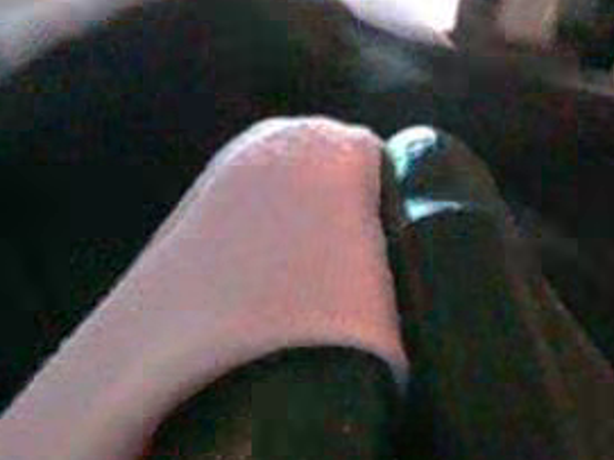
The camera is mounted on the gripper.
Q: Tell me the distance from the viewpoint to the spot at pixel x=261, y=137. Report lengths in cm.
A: 9.0 cm, roughly.
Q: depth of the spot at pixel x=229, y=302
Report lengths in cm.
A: 6.5 cm from the camera.
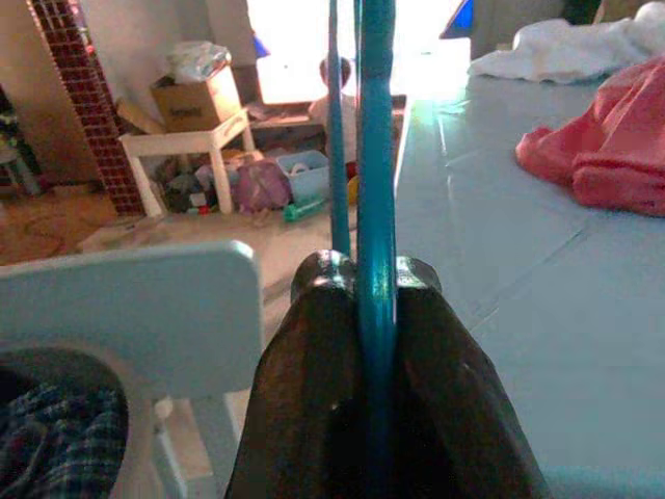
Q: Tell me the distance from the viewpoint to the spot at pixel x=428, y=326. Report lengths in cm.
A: 6.5 cm, roughly.
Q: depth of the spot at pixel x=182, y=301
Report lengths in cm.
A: 43.4 cm from the camera.
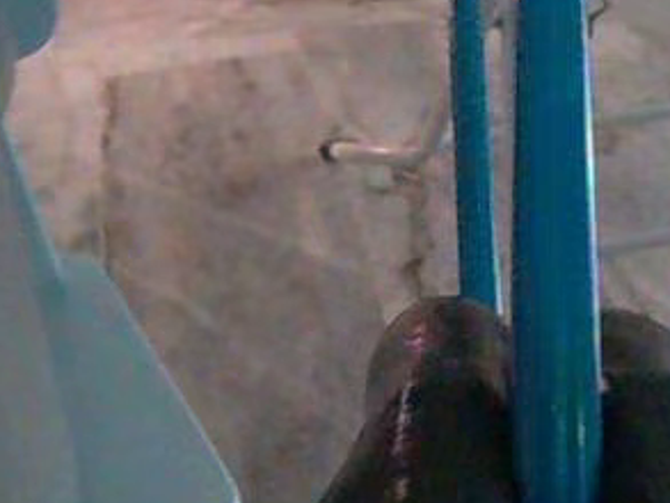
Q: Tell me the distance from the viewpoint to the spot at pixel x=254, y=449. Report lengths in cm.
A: 91.7 cm, roughly.
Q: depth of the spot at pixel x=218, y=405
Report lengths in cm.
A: 95.8 cm from the camera.
